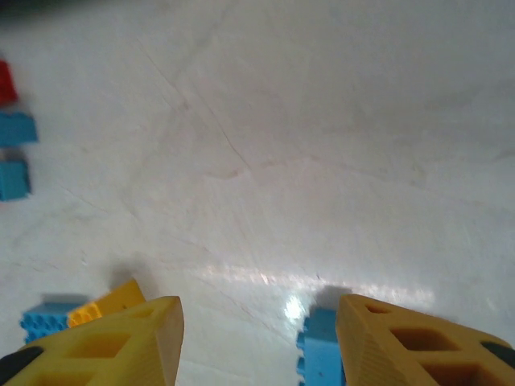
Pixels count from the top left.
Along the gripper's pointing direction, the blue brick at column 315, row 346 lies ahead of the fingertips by 43 mm.
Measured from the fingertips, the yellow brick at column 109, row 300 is 168 mm away.
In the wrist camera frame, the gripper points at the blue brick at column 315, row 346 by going down.
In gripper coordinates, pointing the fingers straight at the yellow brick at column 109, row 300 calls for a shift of 103 mm to the left and 92 mm down.
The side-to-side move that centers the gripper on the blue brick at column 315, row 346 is 30 mm to the right.
